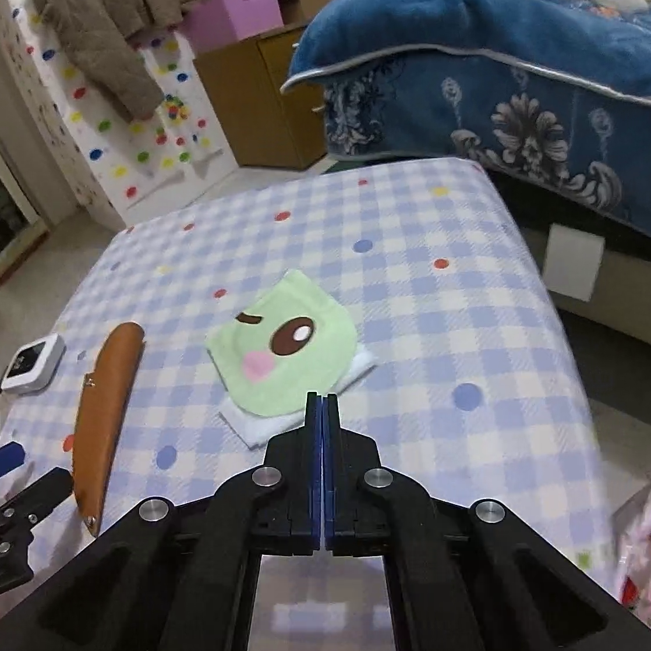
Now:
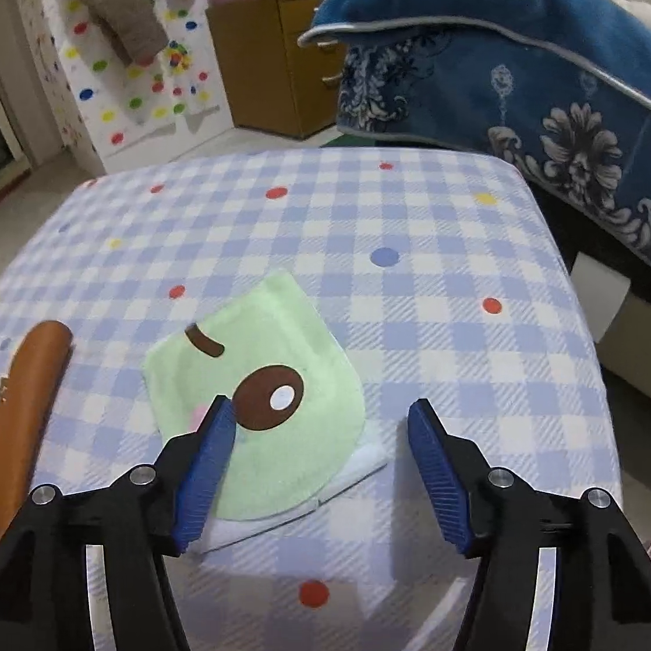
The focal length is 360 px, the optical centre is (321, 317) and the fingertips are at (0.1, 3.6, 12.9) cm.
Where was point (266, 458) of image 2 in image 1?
[294, 372]
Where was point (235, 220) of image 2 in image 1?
[255, 240]
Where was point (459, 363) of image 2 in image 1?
[416, 302]
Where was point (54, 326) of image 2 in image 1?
[131, 326]
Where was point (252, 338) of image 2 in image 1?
[279, 309]
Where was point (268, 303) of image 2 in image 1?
[287, 288]
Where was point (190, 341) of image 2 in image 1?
[236, 317]
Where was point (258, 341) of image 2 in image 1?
[283, 309]
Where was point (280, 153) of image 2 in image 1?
[282, 185]
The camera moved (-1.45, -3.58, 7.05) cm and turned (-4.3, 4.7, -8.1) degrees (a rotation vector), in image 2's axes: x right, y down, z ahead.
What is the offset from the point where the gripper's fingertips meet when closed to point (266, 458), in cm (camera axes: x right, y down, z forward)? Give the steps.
Match in image 1: (294, 372)
Lens distortion: small
With the camera's turn undone = (294, 372) rotated by (4.3, -4.7, 8.1) degrees = (259, 339)
Disparity in y = 339 - 458 = -119 px
Pixels from centre = 339 - 317 = 22 px
Depth = (focal length · move down - pixels from centre · move ahead) / disparity = (360 · (-3.58) - 22 · 7.05) / (-119) = (-1288.8 - 155.1) / (-119) = -1443.9 / (-119) = 12.1 cm
Right of the camera ≈ -2.0 cm
Down from the camera ≈ 5.0 cm
Offset = (right, down, depth) - fingertips = (-2.0, 5.0, 12.1) - (0.1, 3.6, 12.9) = (-2.1, 1.4, -0.8) cm
Would the fingertips close on that exact spot? maybe
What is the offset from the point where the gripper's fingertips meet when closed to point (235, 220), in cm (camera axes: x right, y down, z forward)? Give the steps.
Match in image 1: (255, 240)
Lens distortion: small
With the camera's turn undone = (255, 240) rotated by (4.3, -4.7, 8.1) degrees = (236, 199)
Disparity in y = 199 - 220 = -21 px
Pixels from centre = 199 - 317 = -118 px
Depth = (focal length · move down - pixels from centre · move ahead) / disparity = (360 · (-3.58) - (-118) · 7.05) / (-21) = (-1288.8 - (-831.9)) / (-21) = -456.9 / (-21) = 21.8 cm
Right of the camera ≈ -5.4 cm
Down from the camera ≈ -6.1 cm
Offset = (right, down, depth) - fingertips = (-5.4, -6.1, 21.8) - (0.1, 3.6, 12.9) = (-5.5, -9.7, 8.9) cm
Would the fingertips close on that exact spot? no
